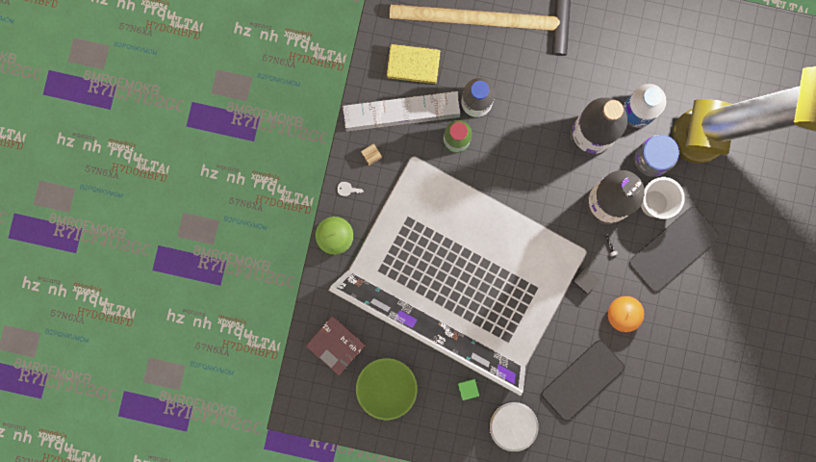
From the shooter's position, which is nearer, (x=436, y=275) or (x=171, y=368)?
(x=436, y=275)

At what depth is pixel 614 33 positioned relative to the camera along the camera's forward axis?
2792 mm

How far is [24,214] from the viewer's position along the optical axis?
11.591 ft

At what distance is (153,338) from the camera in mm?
3512

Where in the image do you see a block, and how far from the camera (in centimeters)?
(586, 280), 272.8 centimeters

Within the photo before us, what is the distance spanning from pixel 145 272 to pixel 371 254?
0.936 m

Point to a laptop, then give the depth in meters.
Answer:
(462, 272), 2.750 meters

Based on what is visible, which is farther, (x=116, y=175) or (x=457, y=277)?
(x=116, y=175)

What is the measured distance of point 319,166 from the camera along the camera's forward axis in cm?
354.0

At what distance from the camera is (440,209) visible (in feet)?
9.048

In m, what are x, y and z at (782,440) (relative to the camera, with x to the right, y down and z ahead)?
(0.659, 0.368, 2.740)

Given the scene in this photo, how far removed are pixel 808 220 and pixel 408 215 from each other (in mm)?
711

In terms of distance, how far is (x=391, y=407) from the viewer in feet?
8.980

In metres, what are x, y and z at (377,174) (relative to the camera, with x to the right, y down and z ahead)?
(-0.054, -0.100, 2.775)

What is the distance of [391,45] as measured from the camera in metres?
2.761

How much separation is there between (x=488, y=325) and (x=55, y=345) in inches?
47.83

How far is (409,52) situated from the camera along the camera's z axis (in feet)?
9.051

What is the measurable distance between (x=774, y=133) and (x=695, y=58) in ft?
0.636

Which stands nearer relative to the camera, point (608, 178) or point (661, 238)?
point (608, 178)
